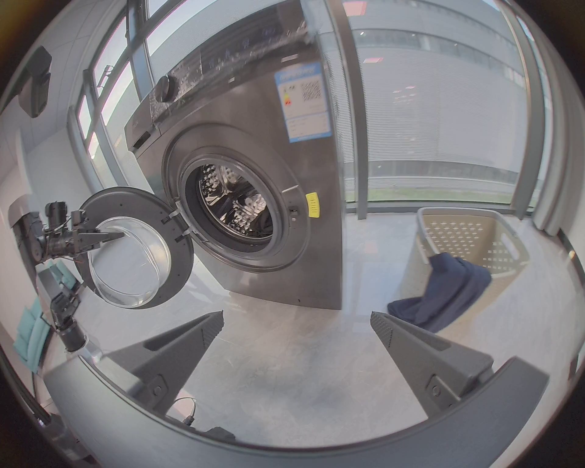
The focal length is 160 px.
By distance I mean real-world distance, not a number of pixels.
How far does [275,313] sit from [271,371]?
9.41 inches

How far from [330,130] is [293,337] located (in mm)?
649

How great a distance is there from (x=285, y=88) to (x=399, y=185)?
1.06 metres

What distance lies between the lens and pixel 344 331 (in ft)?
1.69

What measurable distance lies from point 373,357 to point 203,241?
2.382 feet

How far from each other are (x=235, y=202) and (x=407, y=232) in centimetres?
97.9

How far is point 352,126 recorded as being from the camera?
69.6cm

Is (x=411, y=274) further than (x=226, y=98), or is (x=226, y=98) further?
(x=411, y=274)

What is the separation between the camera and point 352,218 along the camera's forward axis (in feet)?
3.39

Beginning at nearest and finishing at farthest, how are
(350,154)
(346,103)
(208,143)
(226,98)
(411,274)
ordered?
(226,98)
(208,143)
(411,274)
(346,103)
(350,154)

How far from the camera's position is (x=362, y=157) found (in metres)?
0.76

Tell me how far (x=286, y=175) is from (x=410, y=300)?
497 millimetres

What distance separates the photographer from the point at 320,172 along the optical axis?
10.13 inches

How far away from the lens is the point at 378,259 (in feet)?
2.40

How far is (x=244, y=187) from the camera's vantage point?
0.69 meters

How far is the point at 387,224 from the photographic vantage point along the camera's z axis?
35.74 inches

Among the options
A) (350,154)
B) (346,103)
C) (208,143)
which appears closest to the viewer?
(208,143)

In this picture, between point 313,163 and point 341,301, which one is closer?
point 313,163

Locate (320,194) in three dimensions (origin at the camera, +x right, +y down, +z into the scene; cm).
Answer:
(5.2, -7.2, 28.5)

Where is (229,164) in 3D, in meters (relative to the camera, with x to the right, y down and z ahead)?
(-0.129, -0.141, 0.297)

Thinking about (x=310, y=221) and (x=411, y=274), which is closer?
(x=310, y=221)

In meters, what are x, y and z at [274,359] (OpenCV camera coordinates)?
(-0.067, 0.464, 0.484)

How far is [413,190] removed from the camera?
0.91m
